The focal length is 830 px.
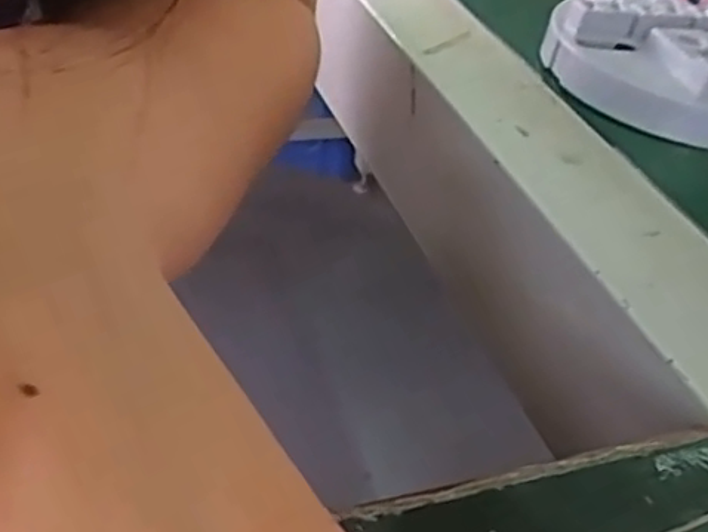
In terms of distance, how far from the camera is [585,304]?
21.6cm

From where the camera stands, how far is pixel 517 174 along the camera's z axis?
0.780 feet

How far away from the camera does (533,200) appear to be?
0.230 metres

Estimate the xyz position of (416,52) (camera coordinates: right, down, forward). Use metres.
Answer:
(0.022, -0.073, 0.291)

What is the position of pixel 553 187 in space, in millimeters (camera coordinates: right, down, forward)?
(56, -22, 237)

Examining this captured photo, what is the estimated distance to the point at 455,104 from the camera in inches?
10.56

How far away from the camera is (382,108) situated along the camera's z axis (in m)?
0.314

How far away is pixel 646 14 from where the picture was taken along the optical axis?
1.027ft

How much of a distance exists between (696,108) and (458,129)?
7.9cm

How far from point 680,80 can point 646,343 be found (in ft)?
0.426

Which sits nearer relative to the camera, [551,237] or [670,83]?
[551,237]

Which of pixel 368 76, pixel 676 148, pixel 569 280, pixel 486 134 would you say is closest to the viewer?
pixel 569 280

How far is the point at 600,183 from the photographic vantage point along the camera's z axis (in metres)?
0.244

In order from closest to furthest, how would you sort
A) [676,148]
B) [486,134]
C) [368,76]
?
[486,134] → [676,148] → [368,76]

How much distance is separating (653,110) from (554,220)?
3.23 inches

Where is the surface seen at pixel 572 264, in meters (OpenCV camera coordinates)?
(0.056, 0.000, 0.217)

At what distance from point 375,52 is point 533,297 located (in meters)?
0.127

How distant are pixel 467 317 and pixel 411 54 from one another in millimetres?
94

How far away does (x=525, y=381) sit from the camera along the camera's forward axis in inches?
10.03

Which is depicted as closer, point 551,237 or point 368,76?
point 551,237

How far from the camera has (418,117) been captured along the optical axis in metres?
0.289

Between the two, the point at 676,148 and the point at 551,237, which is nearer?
the point at 551,237

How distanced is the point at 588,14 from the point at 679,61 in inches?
1.53
